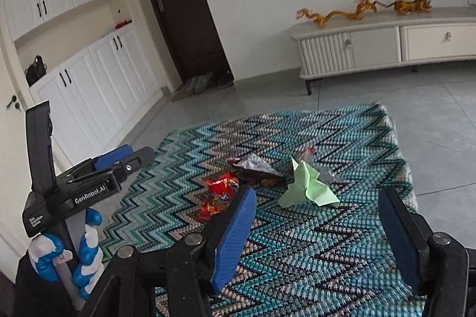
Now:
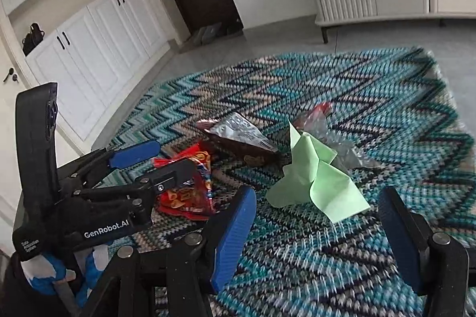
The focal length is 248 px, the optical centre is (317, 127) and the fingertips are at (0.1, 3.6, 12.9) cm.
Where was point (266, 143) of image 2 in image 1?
[276, 171]
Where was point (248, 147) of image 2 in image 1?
[264, 174]
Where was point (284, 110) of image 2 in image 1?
[284, 151]
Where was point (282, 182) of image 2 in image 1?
[287, 192]
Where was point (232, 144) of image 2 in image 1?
[254, 172]
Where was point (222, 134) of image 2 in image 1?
[246, 166]
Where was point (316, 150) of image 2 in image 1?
[308, 170]
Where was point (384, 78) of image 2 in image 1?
[350, 128]
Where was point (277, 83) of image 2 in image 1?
[278, 134]
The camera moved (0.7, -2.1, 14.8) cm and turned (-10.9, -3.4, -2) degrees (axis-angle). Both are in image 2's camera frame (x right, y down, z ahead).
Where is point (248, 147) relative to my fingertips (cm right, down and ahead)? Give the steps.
Match in image 1: (264, 174)
Lens distortion: small
Corrected for the turn = (264, 174) rotated by (10.9, 3.4, 2) degrees = (279, 124)
Parallax in x = 279 − 248 = 31 px
Pixels from centre = 279 − 317 = -38 px
Depth = (focal length × move right − pixels from centre × move ahead) ÷ parallax = (248 × 0.7 − (-38) × 14.8) ÷ 31 = (173.6 − (-562.4)) ÷ 31 = 736 ÷ 31 = 23.7 cm
Right of the camera ≈ -6.8 cm
Down from the camera ≈ 1.9 cm
Offset = (right, down, depth) − fingertips = (-6.8, 1.9, 23.7) − (0.1, 3.6, 12.9) = (-6.9, -1.7, 10.8) cm
Between the fingers? no
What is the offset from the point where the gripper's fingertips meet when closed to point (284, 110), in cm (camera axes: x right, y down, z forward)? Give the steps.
Match in image 1: (284, 151)
Lens distortion: small
Corrected for the turn = (284, 151) rotated by (10.9, 3.4, 2) degrees = (299, 103)
Parallax in x = 299 − 284 = 15 px
Pixels from centre = 299 − 317 = -18 px
Depth = (focal length × move right − pixels from centre × move ahead) ÷ parallax = (248 × 0.7 − (-18) × 14.8) ÷ 15 = (173.6 − (-266.4)) ÷ 15 = 440 ÷ 15 = 29.3 cm
Right of the camera = (x − centre x) × depth ÷ focal length = (284 − 317) × 29.3 ÷ 248 = -3.9 cm
Down from the camera = (y − centre y) × depth ÷ focal length = (110 − 127) × 29.3 ÷ 248 = -2.0 cm
Offset = (right, down, depth) − fingertips = (-3.9, -2.0, 29.3) − (0.1, 3.6, 12.9) = (-4.0, -5.6, 16.4) cm
Between the fingers? no
